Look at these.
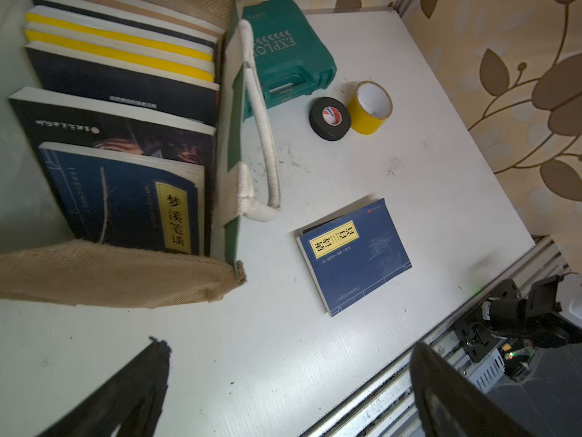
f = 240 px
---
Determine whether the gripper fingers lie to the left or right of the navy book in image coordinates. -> right
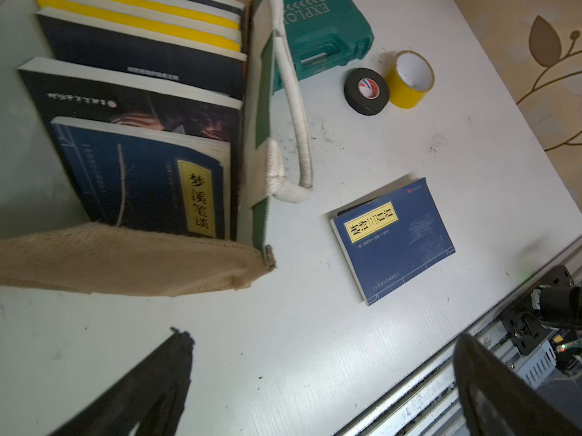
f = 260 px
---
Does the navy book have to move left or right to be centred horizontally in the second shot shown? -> right
